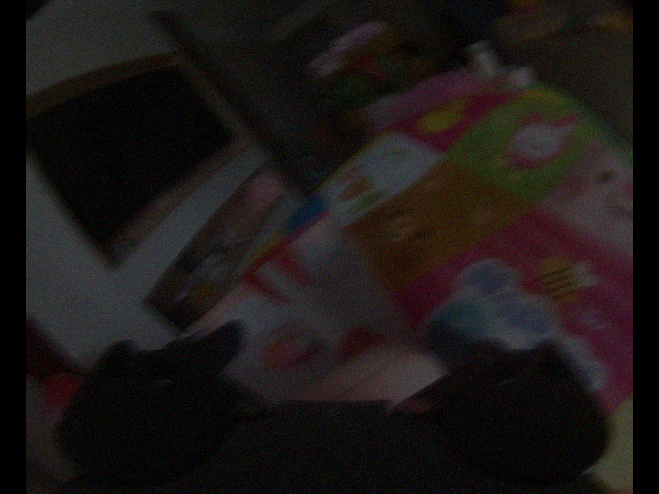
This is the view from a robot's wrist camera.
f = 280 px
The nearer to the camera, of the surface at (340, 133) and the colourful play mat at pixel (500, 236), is the colourful play mat at pixel (500, 236).
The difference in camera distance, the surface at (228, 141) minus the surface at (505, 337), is 1.91 metres.
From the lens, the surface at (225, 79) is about 2.16 metres away.
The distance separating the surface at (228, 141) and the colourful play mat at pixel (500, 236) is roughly 2.29 metres.
